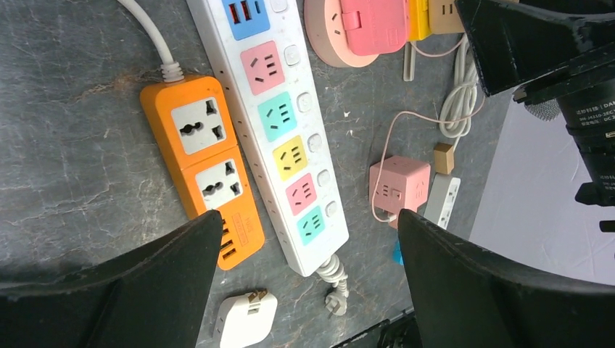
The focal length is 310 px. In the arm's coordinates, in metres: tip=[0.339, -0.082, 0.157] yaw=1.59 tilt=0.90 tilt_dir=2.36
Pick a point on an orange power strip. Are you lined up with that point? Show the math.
Orange power strip: at (207, 167)
Going straight down, the gripper lands at: (203, 165)
Error right in the image ≈ 0.004 m
Error up in the image ≈ -0.002 m
Image right, in the arm's axes = (cos(yaw), sin(yaw)) = (cos(1.59), sin(1.59)) = (-0.019, 1.000)
Image up, in the arm's axes = (-sin(yaw), cos(yaw)) = (-1.000, -0.019)
Move = error right × image right + error up × image up = 0.004 × (-0.019, 1.000) + (-0.002) × (-1.000, -0.019) = (0.002, 0.004) m
Goal = tip + move = (0.339, -0.082) + (0.002, 0.004) = (0.341, -0.078) m
Distance to move = √(0.002² + 0.004²) = 0.004 m
Lined up (within 0.02 m)? 0.004 < 0.02, so yes
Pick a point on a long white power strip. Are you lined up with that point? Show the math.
Long white power strip: at (280, 122)
Going straight down, the gripper lands at: (203, 165)
Error right in the image ≈ 0.072 m
Error up in the image ≈ 0.024 m
Image right, in the arm's axes = (cos(yaw), sin(yaw)) = (cos(1.59), sin(1.59)) = (-0.019, 1.000)
Image up, in the arm's axes = (-sin(yaw), cos(yaw)) = (-1.000, -0.019)
Move = error right × image right + error up × image up = 0.072 × (-0.019, 1.000) + 0.024 × (-1.000, -0.019) = (-0.025, 0.072) m
Goal = tip + move = (0.339, -0.082) + (-0.025, 0.072) = (0.314, -0.010) m
Distance to move = √((-0.025)² + 0.072²) = 0.076 m
Lined up (within 0.02 m)? 0.076 ≥ 0.02, so no
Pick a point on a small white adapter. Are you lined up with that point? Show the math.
Small white adapter: at (244, 319)
Going straight down, the gripper lands at: (203, 165)
Error right in the image ≈ 0.034 m
Error up in the image ≈ -0.177 m
Image right, in the arm's axes = (cos(yaw), sin(yaw)) = (cos(1.59), sin(1.59)) = (-0.019, 1.000)
Image up, in the arm's axes = (-sin(yaw), cos(yaw)) = (-1.000, -0.019)
Move = error right × image right + error up × image up = 0.034 × (-0.019, 1.000) + (-0.177) × (-1.000, -0.019) = (0.176, 0.037) m
Goal = tip + move = (0.339, -0.082) + (0.176, 0.037) = (0.515, -0.045) m
Distance to move = √(0.176² + 0.037²) = 0.180 m
Lined up (within 0.02 m)? 0.180 ≥ 0.02, so no
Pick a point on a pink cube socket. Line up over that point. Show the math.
Pink cube socket: at (399, 184)
Going straight down, the gripper lands at: (203, 165)
Error right in the image ≈ 0.247 m
Error up in the image ≈ -0.071 m
Image right, in the arm's axes = (cos(yaw), sin(yaw)) = (cos(1.59), sin(1.59)) = (-0.019, 1.000)
Image up, in the arm's axes = (-sin(yaw), cos(yaw)) = (-1.000, -0.019)
Move = error right × image right + error up × image up = 0.247 × (-0.019, 1.000) + (-0.071) × (-1.000, -0.019) = (0.066, 0.248) m
Goal = tip + move = (0.339, -0.082) + (0.066, 0.248) = (0.405, 0.166) m
Distance to move = √(0.066² + 0.248²) = 0.257 m
Lined up already (within 0.02 m)? 0.257 ≥ 0.02, so no
